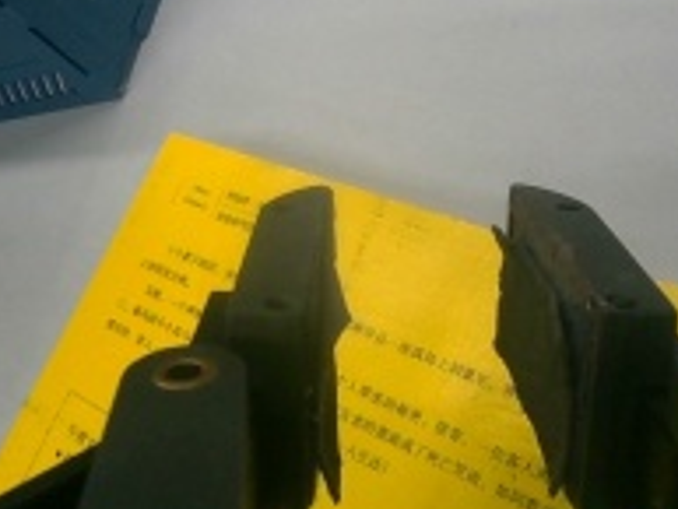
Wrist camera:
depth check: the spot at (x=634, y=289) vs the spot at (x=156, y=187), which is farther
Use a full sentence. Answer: From the camera's viewpoint, the farther of the spot at (x=634, y=289) and the spot at (x=156, y=187) is the spot at (x=156, y=187).
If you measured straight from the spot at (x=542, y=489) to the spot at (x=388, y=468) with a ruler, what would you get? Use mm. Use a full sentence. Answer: As the crow flies, the spot at (x=542, y=489) to the spot at (x=388, y=468) is 29 mm.
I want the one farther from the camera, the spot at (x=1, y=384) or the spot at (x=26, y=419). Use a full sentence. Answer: When the spot at (x=1, y=384) and the spot at (x=26, y=419) are compared by camera distance, the farther is the spot at (x=1, y=384).
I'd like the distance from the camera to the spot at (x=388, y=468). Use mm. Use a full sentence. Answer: Along the camera's viewing axis, the spot at (x=388, y=468) is 149 mm out.
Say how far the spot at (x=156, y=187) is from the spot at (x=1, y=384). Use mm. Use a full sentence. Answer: distance from the spot at (x=156, y=187) to the spot at (x=1, y=384) is roughly 83 mm
